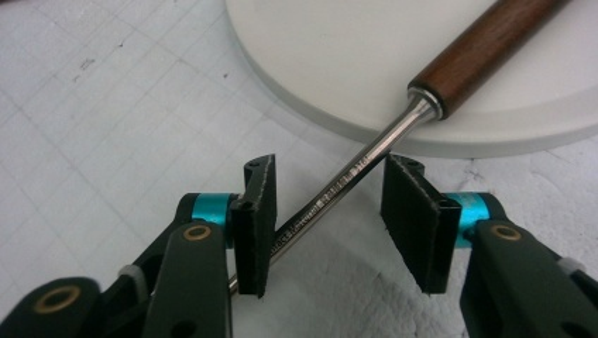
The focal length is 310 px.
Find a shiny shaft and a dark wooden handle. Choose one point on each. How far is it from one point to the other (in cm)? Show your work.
Shiny shaft: pixel (422, 110), depth ~ 9.9 cm
Dark wooden handle: pixel (457, 72), depth ~ 9.6 cm
Gap in the image plane ~ 1.5 cm
Depth gap = 9.9 - 9.6 = 0.3 cm
Straight-line distance = sqrt(gap in the image plane**2 + depth gap**2) = sqrt(1.5**2 + 0.3**2) = 1.5 cm
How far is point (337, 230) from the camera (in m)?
0.108
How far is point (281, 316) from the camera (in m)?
0.102
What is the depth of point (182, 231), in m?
0.067
